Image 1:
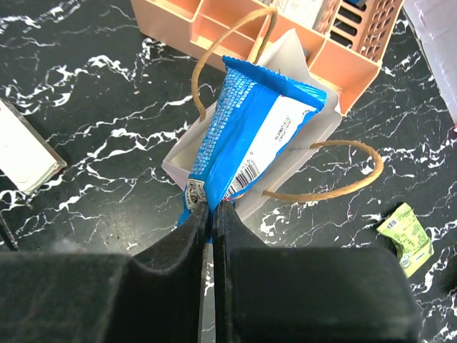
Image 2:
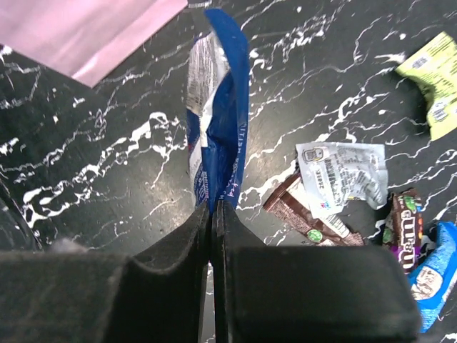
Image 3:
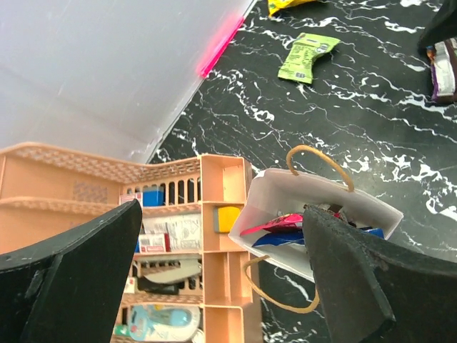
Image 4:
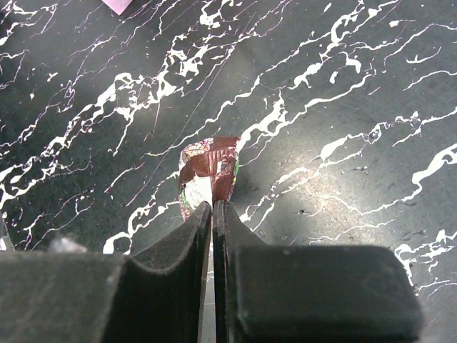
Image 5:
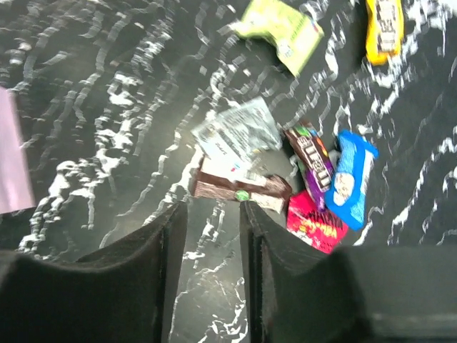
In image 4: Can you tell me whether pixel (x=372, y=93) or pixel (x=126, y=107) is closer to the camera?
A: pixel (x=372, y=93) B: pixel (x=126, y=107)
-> A
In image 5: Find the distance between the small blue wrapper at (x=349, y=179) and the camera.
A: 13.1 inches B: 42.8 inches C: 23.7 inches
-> A
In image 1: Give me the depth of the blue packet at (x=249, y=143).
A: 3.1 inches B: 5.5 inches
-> B
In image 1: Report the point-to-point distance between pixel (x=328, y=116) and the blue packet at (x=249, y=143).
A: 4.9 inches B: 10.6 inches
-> A
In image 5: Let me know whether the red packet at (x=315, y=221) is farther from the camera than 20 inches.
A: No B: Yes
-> A
